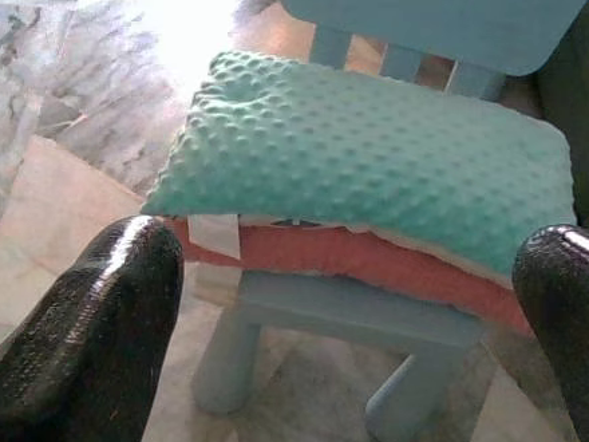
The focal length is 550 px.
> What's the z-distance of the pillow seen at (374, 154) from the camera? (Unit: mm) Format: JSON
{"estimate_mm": 521}
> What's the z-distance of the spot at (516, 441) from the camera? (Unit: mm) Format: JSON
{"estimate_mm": 869}
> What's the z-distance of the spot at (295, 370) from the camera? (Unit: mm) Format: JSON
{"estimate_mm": 884}
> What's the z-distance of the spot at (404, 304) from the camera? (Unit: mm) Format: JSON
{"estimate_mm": 619}
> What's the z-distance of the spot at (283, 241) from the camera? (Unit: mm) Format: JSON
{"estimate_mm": 554}
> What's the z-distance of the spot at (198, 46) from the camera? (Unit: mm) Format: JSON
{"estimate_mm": 1396}
